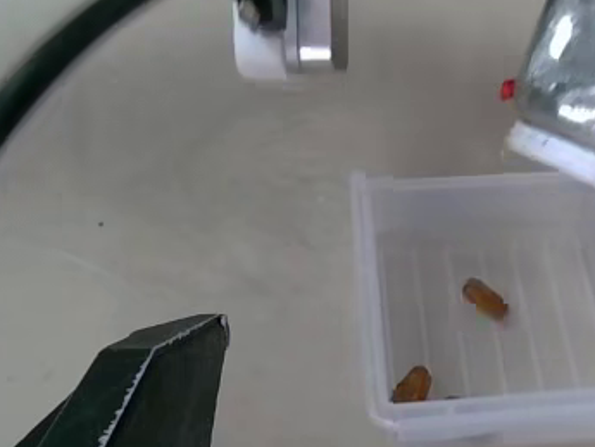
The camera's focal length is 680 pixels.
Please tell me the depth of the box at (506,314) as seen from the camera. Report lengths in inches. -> 10.1 inches.
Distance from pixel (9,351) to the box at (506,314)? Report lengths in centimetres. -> 18.7 centimetres.
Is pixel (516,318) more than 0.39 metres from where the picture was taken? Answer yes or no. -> No.
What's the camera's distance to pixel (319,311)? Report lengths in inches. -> 10.4 inches.
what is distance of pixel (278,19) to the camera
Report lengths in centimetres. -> 16.6 centimetres.
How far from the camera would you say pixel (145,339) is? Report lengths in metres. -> 0.085 metres.
